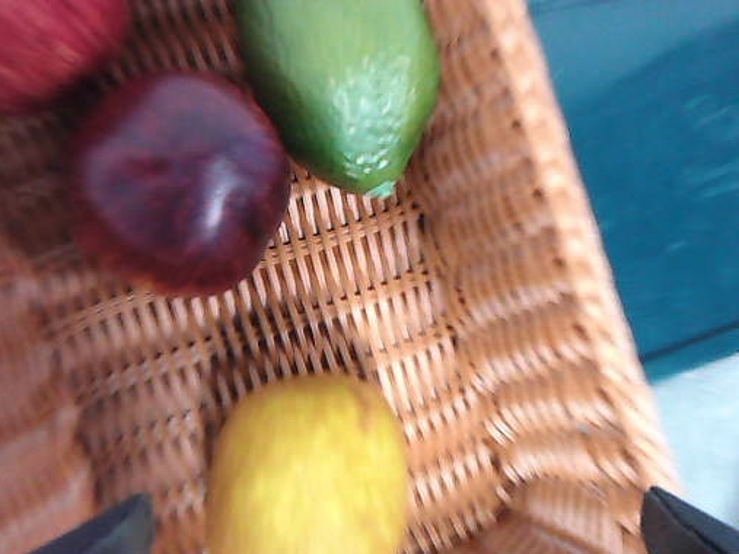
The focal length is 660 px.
> Put a dot at the midpoint of the green avocado and the red apple: is the green avocado to the dot's left or right?
right
> Suppose the frame gets spun around a half turn. Would the green avocado then be to the right or left of the dark purple fruit near (x=182, y=178)?
left
> Sweeping sideways from the photo's centre, which direction gets you to the red apple before you hit the edge, right or left?
left
> If the image were rotated 90 degrees clockwise, would the dark purple fruit near (x=182, y=178) be above or below the yellowish fruit?
above
